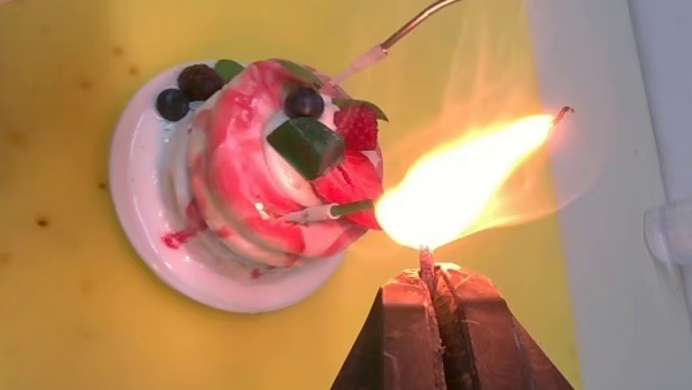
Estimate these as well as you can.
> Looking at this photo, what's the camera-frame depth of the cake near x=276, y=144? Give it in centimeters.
19.0
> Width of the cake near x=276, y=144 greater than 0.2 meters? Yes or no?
No
